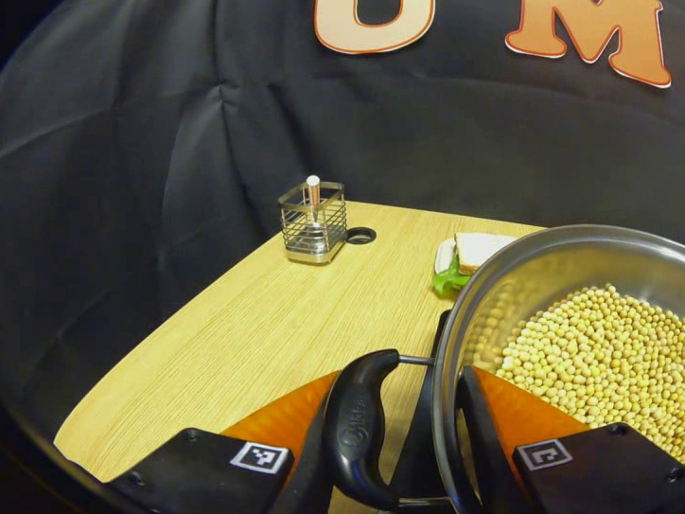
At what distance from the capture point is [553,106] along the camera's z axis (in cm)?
36.2

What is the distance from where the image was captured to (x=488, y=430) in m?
0.075

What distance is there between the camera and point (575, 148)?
38.0 centimetres

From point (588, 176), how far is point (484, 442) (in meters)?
0.564

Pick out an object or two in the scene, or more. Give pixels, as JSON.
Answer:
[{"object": "dark cooktop", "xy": [422, 451]}, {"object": "pot", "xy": [606, 347]}]

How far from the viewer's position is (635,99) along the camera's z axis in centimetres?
25.3

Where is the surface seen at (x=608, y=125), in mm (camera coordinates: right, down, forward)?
(444, -253, 316)

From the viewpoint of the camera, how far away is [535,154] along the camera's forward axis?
1.419ft

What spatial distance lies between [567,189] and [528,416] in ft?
1.779

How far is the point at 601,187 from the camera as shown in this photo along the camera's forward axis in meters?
0.390

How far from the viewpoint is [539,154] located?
0.428 meters

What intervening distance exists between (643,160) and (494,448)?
59.7 cm

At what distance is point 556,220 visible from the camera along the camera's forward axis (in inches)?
19.02

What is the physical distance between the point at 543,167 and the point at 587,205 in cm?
12.7

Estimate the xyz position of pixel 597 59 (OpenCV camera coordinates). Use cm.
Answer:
(40.4, -37.5, 25.5)
